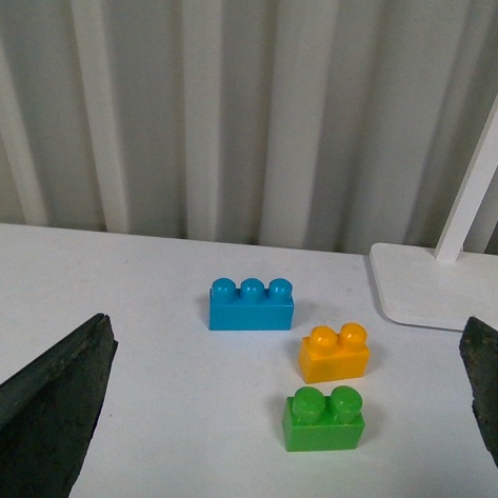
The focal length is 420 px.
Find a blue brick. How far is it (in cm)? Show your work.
Position in the image: (250, 307)
Opposite edges: (210, 304), (293, 304)
Span in pixels = 293 − 210 = 83 px
True span ≈ 9.5 cm
Depth = focal length × true span ÷ span in pixels = 420 × 9.5 ÷ 83 = 48.1 cm
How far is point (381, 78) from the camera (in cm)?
58.0
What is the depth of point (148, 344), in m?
0.48
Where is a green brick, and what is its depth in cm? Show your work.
Position in the image: (318, 421)
Opposite edges: (282, 419), (362, 417)
Span in pixels = √((362 − 282)² + (419 − 417)²) = 80 px
True span ≈ 7.0 cm
Depth = focal length × true span ÷ span in pixels = 420 × 7.0 ÷ 80 = 36.8 cm
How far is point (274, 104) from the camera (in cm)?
59.5
